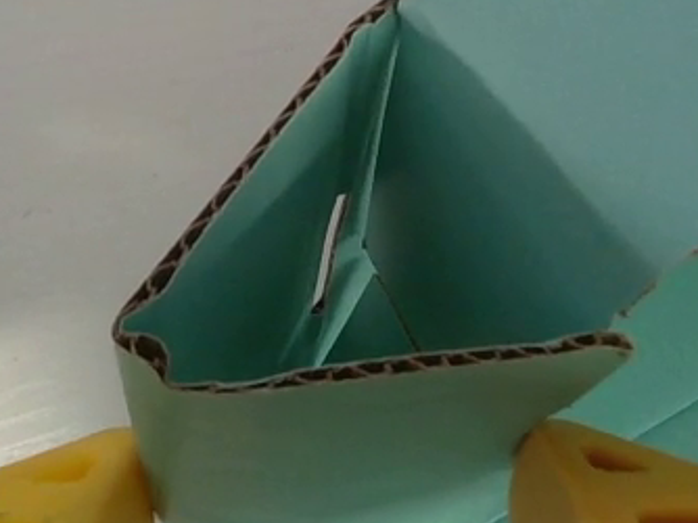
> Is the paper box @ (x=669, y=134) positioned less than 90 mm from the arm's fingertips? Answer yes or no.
yes
